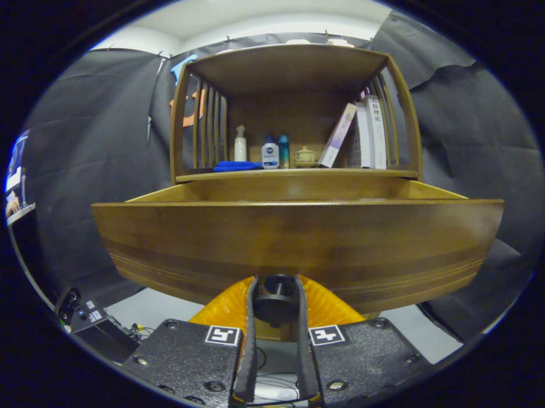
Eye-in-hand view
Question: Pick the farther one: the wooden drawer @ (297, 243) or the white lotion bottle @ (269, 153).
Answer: the white lotion bottle

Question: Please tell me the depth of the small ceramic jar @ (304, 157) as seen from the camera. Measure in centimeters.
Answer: 57.3 centimeters

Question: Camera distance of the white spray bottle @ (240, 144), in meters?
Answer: 0.626 meters

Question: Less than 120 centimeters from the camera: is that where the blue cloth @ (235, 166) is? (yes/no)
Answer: yes

